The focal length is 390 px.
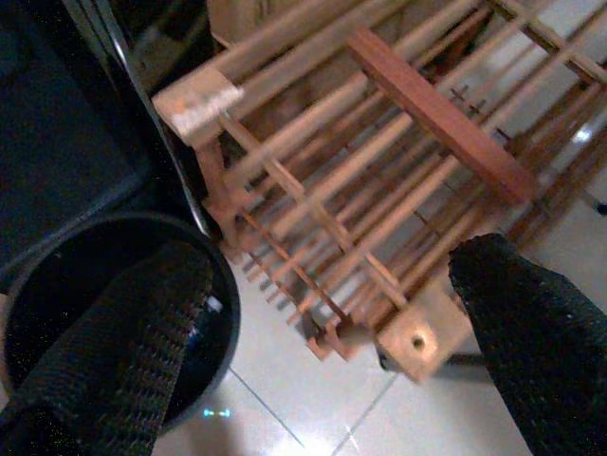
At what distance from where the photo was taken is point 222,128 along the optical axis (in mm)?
246

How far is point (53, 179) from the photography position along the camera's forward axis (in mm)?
443

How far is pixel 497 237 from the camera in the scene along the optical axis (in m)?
0.10

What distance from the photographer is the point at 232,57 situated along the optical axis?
0.25 meters

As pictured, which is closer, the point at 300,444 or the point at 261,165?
the point at 261,165

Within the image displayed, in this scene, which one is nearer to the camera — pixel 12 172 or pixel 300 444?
pixel 12 172

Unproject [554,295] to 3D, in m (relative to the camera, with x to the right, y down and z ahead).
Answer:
(0.046, 0.014, 0.069)

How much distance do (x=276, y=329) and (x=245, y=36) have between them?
1.704 ft

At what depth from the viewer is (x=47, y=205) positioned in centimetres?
43.4

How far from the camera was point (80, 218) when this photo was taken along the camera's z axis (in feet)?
1.44

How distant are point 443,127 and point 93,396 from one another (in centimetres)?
25.9

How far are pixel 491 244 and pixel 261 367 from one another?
0.62 m

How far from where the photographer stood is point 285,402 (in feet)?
2.09

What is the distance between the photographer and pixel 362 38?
254 mm

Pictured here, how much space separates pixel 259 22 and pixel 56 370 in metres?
0.26

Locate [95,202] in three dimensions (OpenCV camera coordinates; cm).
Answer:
(-24.3, -2.2, 44.6)

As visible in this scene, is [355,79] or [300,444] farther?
[300,444]

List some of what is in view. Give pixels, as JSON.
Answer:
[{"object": "wooden rack", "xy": [399, 161]}]
